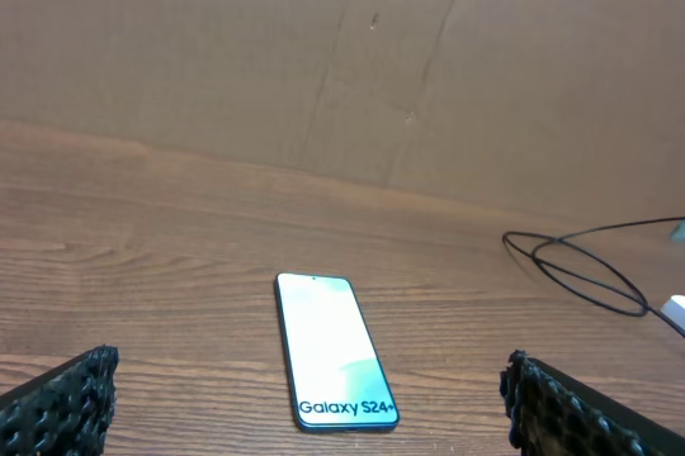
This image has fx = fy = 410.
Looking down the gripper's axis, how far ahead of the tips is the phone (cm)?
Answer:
14.9
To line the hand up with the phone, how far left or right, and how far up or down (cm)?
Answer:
right: 1.7, then down: 15.9
